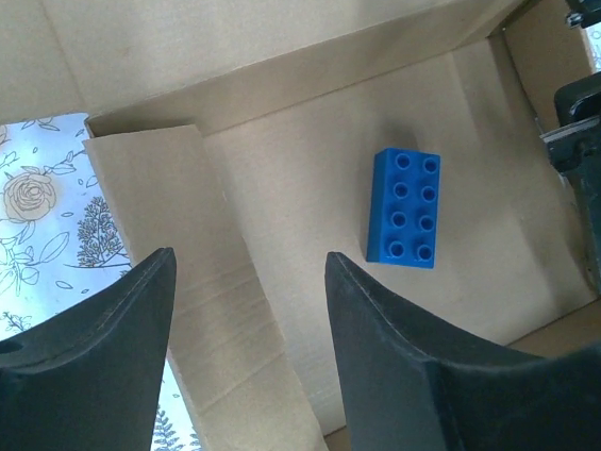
Please estimate how far the box seen at (259,61) lies ahead of the gripper tips along its pointing axis. No need to be exact.
Answer: 4in
Is the small blue brick seen at (405,169) sitting left or right of the fingertips?
Answer: Right
Give me the range from the camera to the small blue brick seen at (405,169). No need to be exact.
Answer: 10in
